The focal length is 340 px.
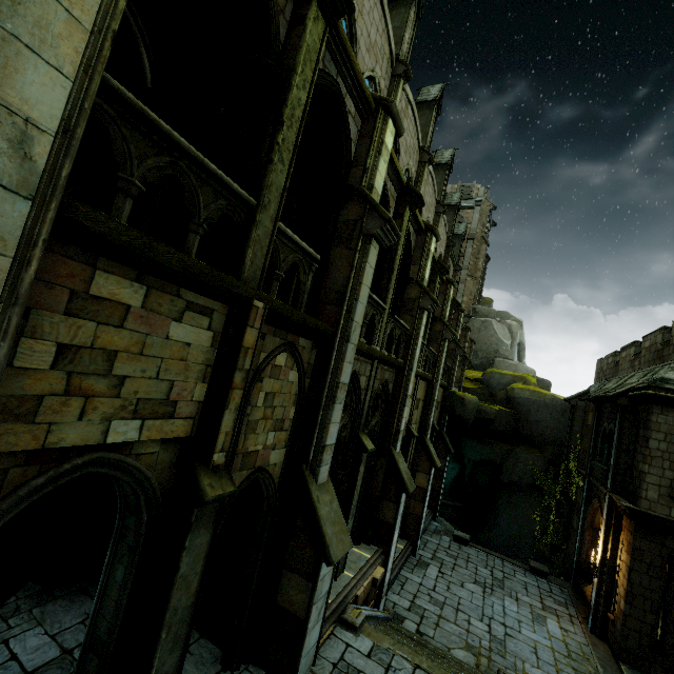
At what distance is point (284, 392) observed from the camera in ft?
20.9

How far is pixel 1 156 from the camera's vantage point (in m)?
2.19

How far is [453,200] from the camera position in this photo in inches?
1249

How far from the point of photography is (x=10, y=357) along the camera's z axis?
2754 millimetres

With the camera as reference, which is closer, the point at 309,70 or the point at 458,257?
the point at 309,70

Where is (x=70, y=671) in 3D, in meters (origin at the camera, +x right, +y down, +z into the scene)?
(-4.47, 5.60, 5.65)

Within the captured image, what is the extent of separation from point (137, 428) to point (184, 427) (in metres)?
0.66

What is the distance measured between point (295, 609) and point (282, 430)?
11.2ft

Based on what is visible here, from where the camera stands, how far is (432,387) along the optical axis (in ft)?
58.0

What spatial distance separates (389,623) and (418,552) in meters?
7.05

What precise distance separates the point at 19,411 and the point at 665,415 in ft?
58.2

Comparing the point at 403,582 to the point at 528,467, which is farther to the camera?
the point at 528,467

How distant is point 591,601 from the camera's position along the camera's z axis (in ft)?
46.2

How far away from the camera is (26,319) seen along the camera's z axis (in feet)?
9.22

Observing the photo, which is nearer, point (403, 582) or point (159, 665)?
point (159, 665)

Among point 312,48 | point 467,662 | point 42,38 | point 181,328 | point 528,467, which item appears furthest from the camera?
point 528,467

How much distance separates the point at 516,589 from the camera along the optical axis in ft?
51.5

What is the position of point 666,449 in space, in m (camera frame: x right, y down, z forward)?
(11.94, 4.07, 12.23)

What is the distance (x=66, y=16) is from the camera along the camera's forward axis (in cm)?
237

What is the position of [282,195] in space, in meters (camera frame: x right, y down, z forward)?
(-0.85, -2.23, 5.30)

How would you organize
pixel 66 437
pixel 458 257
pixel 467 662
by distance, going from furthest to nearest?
pixel 458 257
pixel 467 662
pixel 66 437

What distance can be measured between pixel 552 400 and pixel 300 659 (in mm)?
24959

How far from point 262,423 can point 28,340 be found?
12.0 ft
